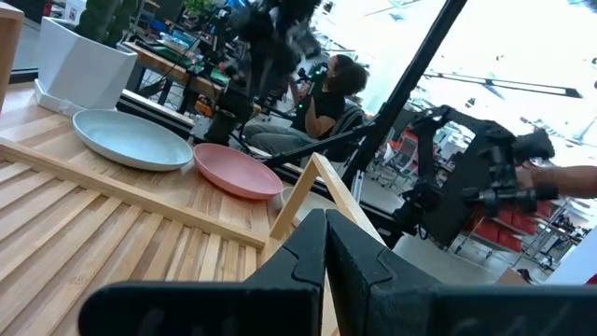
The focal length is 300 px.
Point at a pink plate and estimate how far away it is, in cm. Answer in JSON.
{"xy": [233, 171], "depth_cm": 67.0}
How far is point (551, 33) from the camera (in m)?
3.631
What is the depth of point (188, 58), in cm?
184.8
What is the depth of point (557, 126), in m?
3.852
